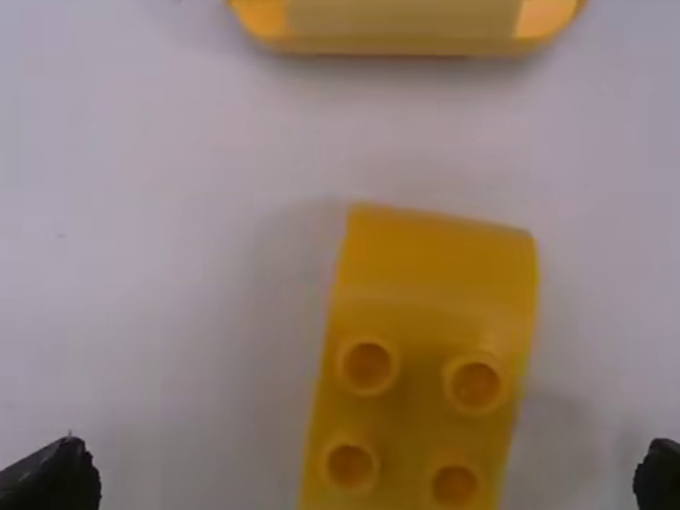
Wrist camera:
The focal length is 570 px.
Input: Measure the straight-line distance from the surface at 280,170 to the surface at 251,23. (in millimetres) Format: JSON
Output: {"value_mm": 27}
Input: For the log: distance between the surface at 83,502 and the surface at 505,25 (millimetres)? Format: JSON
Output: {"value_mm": 98}
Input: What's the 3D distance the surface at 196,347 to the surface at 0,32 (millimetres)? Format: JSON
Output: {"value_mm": 70}
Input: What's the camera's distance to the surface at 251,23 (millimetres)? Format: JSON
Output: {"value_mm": 86}
